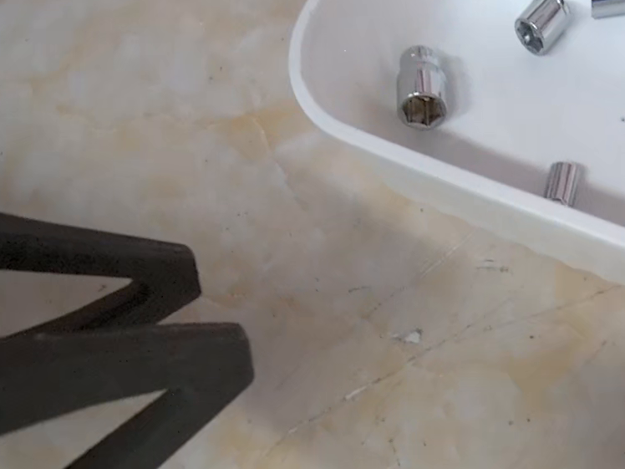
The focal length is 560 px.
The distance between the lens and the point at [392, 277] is 10.1 in.
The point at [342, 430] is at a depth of 9.3 in.
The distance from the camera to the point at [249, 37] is 14.5 in.
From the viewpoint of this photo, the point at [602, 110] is 9.4 in away.
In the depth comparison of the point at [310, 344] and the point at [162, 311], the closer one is the point at [162, 311].
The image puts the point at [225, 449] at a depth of 10.1 in.
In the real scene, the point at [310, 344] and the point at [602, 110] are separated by 6.6 in, point to point.
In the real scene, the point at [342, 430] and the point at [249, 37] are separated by 9.0 in, point to point.
